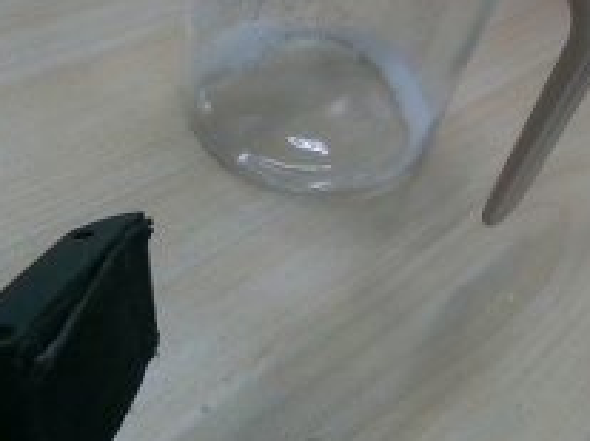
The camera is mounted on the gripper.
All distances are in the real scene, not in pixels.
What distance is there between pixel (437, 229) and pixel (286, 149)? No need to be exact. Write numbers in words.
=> Five centimetres.
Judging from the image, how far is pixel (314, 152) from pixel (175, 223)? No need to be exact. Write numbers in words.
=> Four centimetres.
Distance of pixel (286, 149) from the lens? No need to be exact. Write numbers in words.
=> Sixteen centimetres.
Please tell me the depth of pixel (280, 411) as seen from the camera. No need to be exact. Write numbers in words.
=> Fourteen centimetres.
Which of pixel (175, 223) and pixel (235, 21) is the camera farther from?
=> Pixel (175, 223).
